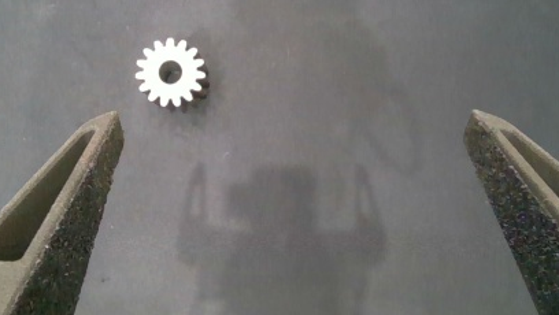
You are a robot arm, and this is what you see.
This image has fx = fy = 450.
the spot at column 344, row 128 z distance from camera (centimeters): 29
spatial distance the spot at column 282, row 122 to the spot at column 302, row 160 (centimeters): 3
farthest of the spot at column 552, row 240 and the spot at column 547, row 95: spot at column 547, row 95
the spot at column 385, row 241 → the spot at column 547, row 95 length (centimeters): 14
